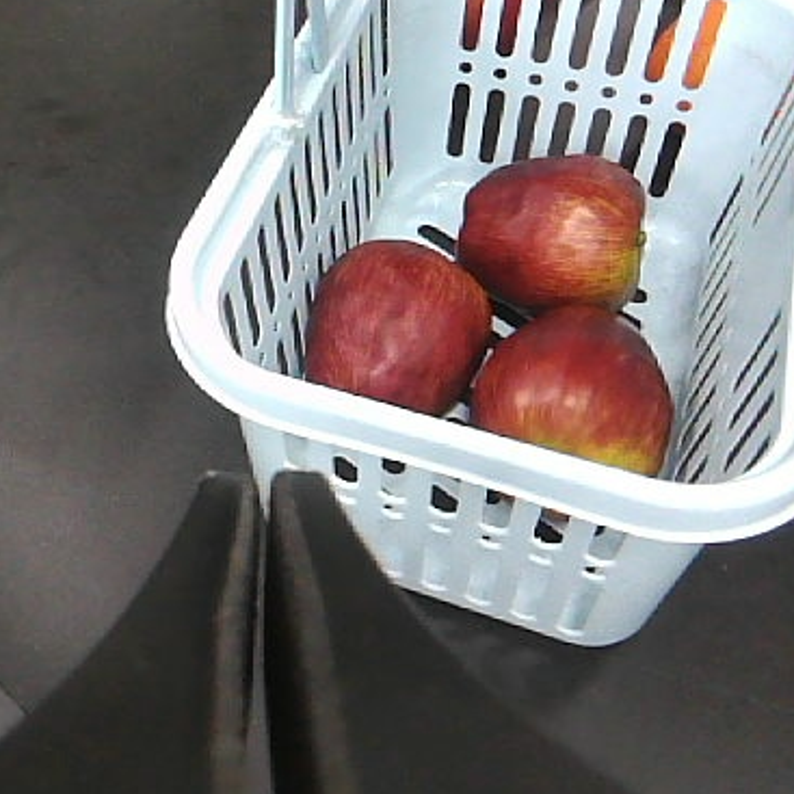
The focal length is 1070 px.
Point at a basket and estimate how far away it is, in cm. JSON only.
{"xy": [412, 85], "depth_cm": 49.0}
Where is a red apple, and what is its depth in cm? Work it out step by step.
Pixel: (401, 319)
Endpoints: (314, 298), (485, 346)
Apparent span = √((485 - 314)² + (346 - 298)²) = 178 px
Actual span ≈ 6.7 cm
Distance = focal length · actual span / apparent span = 1070 · 6.7 / 178 = 40.3 cm
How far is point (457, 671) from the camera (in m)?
0.079
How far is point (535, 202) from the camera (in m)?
0.430
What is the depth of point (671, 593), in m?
0.397
